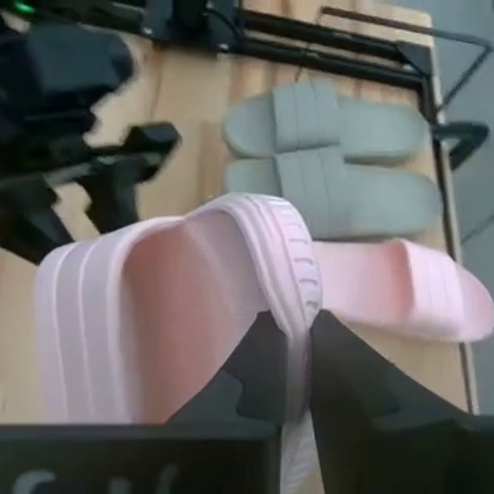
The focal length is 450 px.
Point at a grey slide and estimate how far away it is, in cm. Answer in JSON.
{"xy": [294, 118], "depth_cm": 50.3}
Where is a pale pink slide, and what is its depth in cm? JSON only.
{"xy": [157, 290], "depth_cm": 14.0}
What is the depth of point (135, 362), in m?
0.137
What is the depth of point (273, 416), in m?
0.061
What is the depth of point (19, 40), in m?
0.220
